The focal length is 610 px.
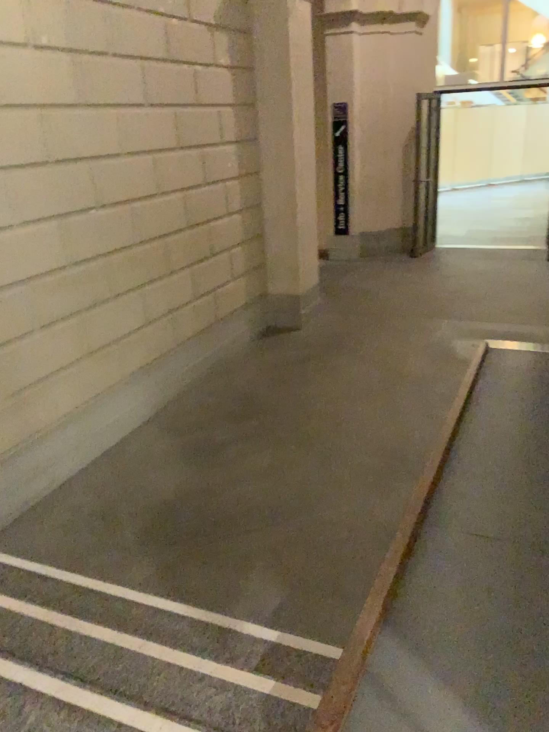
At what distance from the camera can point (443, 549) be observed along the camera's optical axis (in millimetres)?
2385

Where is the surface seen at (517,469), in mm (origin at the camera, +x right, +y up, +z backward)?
(1190, -517, -3012)

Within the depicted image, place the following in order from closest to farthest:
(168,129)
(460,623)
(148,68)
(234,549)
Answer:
(460,623) < (234,549) < (148,68) < (168,129)

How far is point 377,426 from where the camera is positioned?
4051 millimetres

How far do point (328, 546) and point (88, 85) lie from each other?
9.31 ft

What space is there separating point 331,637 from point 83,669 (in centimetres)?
93

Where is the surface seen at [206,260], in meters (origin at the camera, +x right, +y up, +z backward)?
(-0.57, 0.84, -4.97)

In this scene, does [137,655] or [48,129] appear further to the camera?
[48,129]

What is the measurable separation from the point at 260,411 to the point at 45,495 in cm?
154

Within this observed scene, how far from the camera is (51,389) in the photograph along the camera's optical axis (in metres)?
3.47

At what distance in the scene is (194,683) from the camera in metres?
1.94

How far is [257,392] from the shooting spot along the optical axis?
4676mm

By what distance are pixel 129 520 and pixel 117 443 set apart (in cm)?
90

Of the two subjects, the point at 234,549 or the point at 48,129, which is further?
the point at 48,129

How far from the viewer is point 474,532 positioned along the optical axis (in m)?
2.49

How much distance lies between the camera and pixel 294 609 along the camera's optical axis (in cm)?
254

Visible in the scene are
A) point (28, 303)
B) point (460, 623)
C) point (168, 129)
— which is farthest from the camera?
point (168, 129)

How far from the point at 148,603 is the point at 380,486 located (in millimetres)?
1463

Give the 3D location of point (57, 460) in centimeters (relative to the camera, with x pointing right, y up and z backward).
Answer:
(-126, -56, -354)

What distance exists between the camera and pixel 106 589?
8.46 feet

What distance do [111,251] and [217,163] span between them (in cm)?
159

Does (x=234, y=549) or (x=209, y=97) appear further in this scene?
(x=209, y=97)

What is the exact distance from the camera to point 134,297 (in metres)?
4.11
